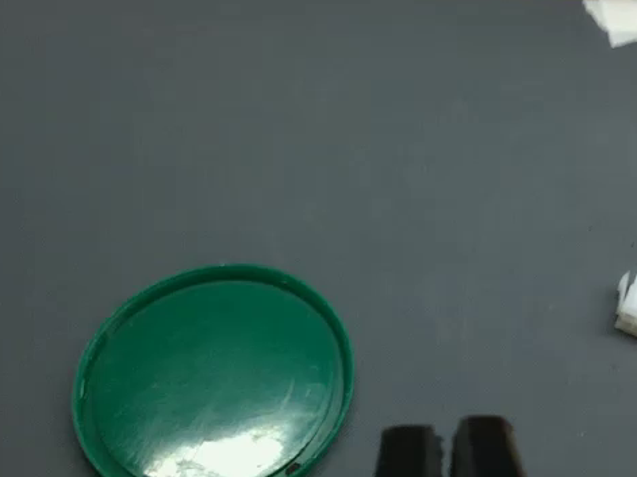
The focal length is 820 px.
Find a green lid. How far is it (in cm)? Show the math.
Location: (214, 383)
Opposite edges: (76, 377), (352, 377)
Apparent span = 352 - 76 = 276 px
Physical span ~ 8.7 cm
Distance from the camera = focal length * physical span / apparent span = 820 * 8.7 / 276 = 25.8 cm
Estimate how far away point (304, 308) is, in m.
0.292
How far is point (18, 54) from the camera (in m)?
0.392
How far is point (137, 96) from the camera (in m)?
0.376
